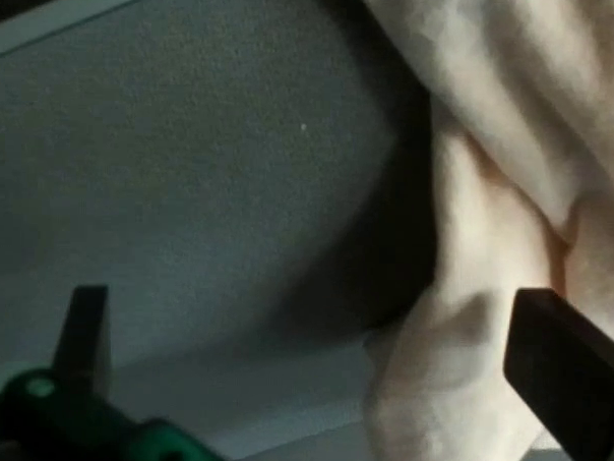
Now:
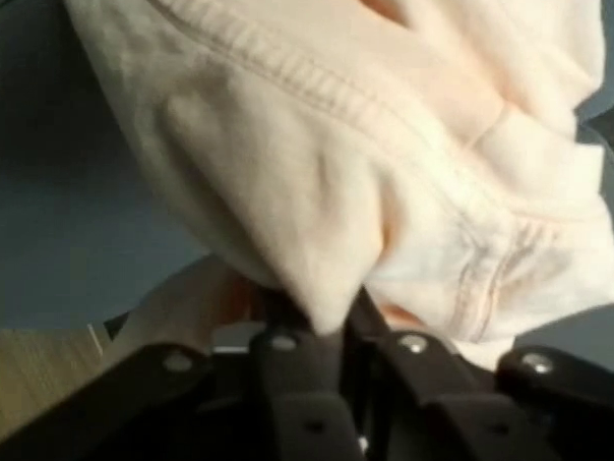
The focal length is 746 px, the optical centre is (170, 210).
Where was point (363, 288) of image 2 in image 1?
moved
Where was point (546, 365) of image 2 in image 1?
on the gripper
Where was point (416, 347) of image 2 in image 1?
on the gripper
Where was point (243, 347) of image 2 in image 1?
on the gripper
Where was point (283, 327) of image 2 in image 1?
on the gripper
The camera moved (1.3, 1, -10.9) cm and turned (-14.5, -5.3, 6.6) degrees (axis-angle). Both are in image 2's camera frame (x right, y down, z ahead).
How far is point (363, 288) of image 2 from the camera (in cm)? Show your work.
Match in image 1: it moved, so can't triangulate
Depth ~ 15.2 cm
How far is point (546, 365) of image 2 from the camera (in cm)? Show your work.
Match in image 1: it moves with the camera, so can't triangulate
Depth ~ 11.9 cm
